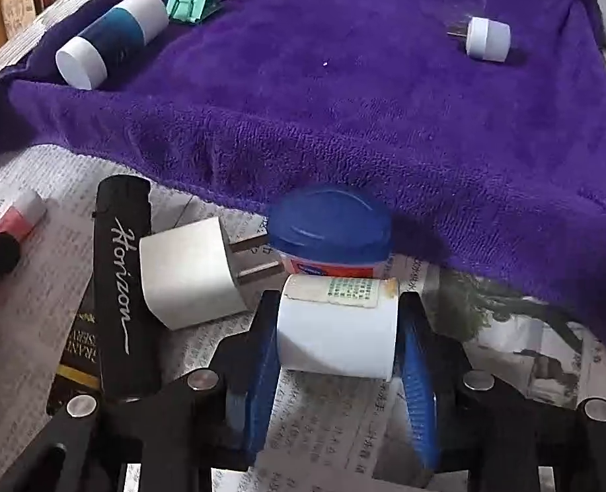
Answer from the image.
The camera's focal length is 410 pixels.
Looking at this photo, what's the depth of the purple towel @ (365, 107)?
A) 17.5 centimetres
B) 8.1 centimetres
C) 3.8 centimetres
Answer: A)
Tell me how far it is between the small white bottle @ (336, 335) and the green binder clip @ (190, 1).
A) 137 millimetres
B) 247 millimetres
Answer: B)
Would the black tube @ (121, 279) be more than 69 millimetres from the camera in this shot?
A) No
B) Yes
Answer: B)
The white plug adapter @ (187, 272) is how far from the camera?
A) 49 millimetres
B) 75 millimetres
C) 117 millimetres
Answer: C)
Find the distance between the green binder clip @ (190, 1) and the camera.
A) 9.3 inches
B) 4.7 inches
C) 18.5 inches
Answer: A)
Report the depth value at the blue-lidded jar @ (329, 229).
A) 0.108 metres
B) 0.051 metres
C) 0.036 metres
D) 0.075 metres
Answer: A)
